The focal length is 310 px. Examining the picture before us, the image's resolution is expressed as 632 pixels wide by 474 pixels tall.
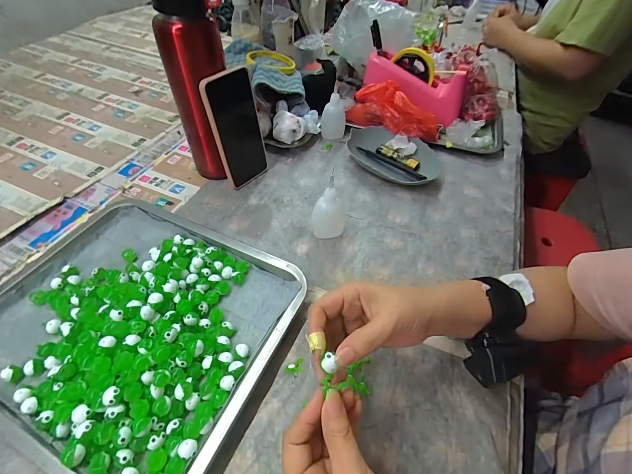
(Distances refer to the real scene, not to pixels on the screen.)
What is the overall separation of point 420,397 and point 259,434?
6.15 inches

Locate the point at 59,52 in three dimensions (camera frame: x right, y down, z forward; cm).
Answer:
(-64.9, -46.7, 78.8)

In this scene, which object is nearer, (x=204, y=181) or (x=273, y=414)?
(x=273, y=414)

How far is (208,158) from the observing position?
18.95 inches

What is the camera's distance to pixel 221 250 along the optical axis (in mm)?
396

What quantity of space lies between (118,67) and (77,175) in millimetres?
408

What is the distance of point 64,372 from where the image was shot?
0.29 meters

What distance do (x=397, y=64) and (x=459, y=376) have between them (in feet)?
1.79

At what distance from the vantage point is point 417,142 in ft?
1.77

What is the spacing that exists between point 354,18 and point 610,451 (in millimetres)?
691

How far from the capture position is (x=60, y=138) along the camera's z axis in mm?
564

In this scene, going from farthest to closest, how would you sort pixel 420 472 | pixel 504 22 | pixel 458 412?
pixel 504 22
pixel 458 412
pixel 420 472

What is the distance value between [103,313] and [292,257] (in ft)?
0.71

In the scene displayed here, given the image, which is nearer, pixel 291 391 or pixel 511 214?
pixel 291 391

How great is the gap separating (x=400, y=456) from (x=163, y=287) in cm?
28.2

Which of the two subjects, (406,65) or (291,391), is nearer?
(291,391)

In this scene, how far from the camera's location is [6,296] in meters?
0.35

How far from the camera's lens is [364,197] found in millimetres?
490

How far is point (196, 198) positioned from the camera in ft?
1.56

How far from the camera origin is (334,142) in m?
0.58

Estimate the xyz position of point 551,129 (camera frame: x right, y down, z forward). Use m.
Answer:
(0.702, -0.322, 0.930)

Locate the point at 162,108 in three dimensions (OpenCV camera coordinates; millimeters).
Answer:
(-318, -267, 647)

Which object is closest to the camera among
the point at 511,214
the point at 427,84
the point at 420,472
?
the point at 420,472
